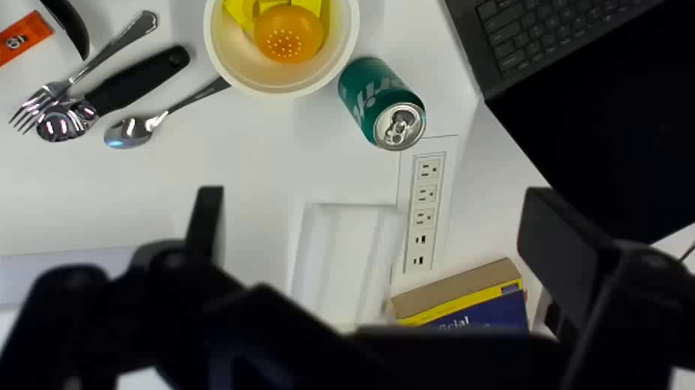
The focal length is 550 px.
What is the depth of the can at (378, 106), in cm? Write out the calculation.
True size ≈ 6.1 cm
Endpoints: (359, 126), (402, 83)
Size in the image = √((402 - 359)² + (126 - 83)²) = 61 px
Distance from the camera = focal length × true size / size in the image = 550 × 6.1 / 61 = 55.0 cm
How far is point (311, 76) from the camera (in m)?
0.579
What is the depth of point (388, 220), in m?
0.735
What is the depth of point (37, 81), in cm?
59.1
